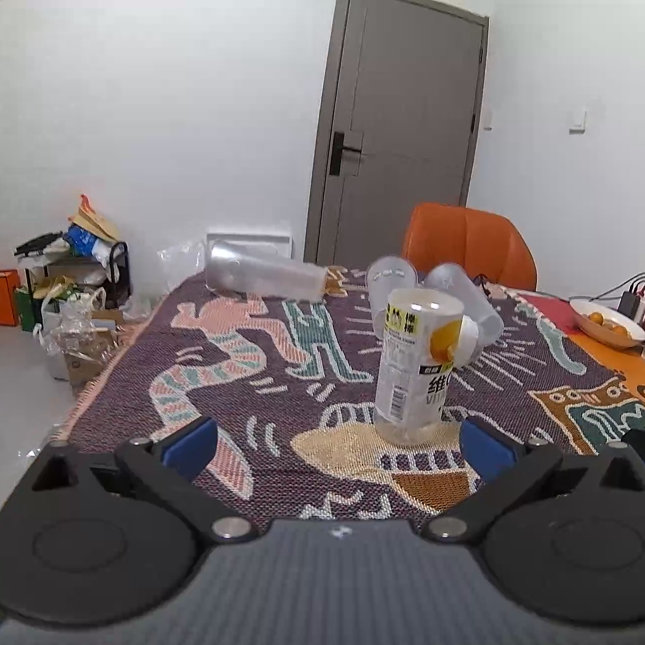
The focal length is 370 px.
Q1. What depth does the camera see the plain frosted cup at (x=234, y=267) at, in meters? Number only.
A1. 0.545

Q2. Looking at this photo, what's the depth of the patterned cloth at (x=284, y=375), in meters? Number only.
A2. 0.388

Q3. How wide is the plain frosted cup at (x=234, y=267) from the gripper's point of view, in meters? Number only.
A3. 0.065

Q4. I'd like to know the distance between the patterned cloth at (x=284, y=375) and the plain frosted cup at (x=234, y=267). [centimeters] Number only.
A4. 23.6

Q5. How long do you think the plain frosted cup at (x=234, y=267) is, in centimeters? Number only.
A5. 18.6

